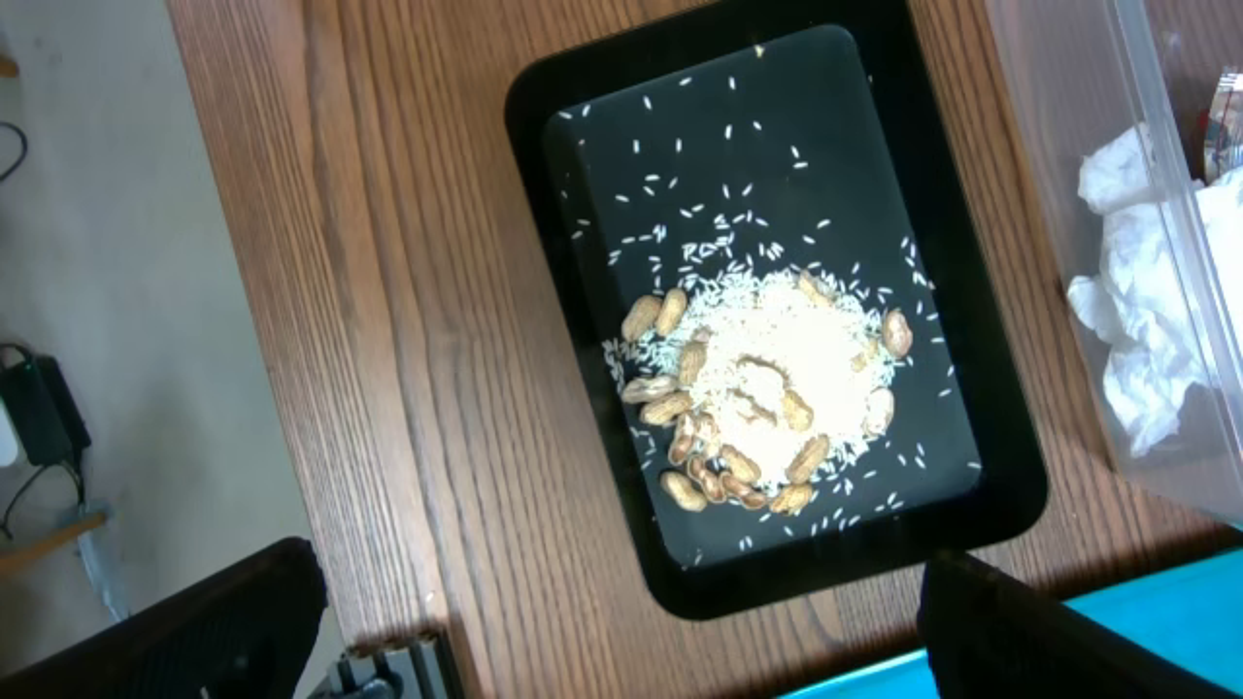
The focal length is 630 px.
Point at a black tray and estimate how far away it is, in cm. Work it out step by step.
Position in the image: (861, 115)
Edge pixels: (578, 355), (974, 237)
Size in the image = sqrt((974 - 578)**2 + (355 - 237)**2) = 413 px
True size ~ 19.2 cm
Depth = focal length * true size / size in the image = 630 * 19.2 / 413 = 29.3 cm
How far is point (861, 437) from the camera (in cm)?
31.8
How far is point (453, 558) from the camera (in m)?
0.340
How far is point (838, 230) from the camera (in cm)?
31.7
